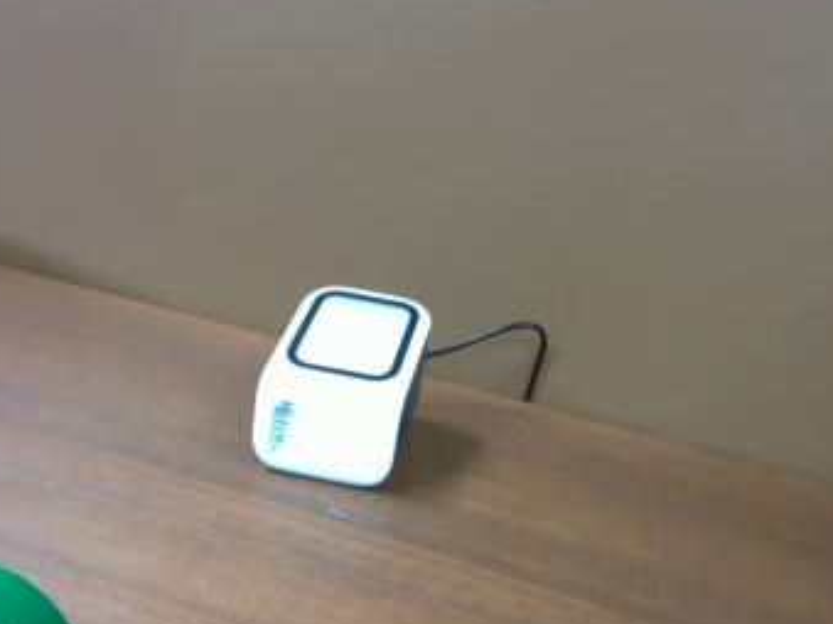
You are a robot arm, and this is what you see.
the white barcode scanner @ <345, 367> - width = 9.4 centimetres
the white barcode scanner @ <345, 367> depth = 49.6 centimetres
